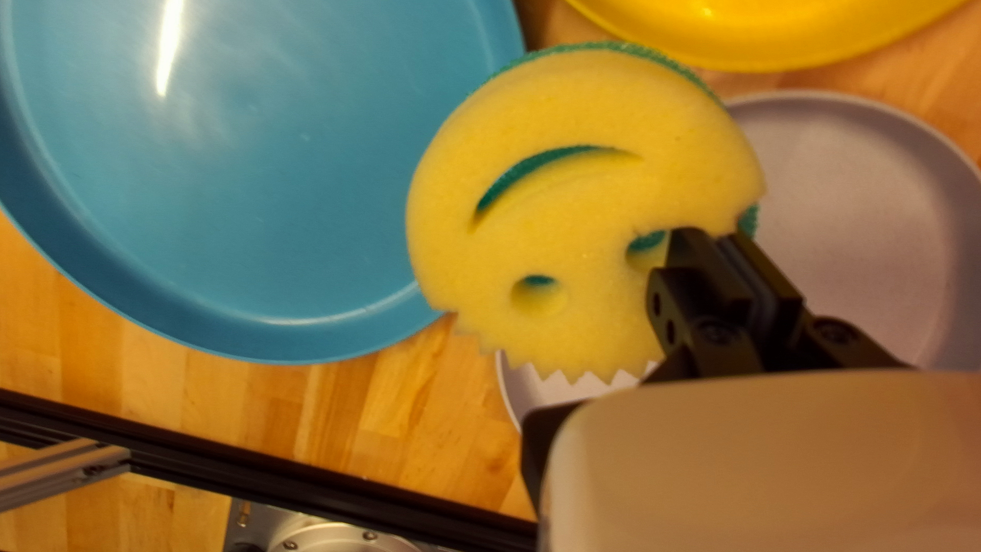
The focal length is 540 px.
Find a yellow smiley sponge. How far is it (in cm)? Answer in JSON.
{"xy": [587, 156], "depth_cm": 14.1}
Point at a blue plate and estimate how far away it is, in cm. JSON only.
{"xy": [219, 123], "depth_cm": 25.3}
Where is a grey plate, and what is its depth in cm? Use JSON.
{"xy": [870, 206], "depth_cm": 26.4}
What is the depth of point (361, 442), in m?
0.343
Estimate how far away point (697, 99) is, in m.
0.128
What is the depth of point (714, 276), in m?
0.125
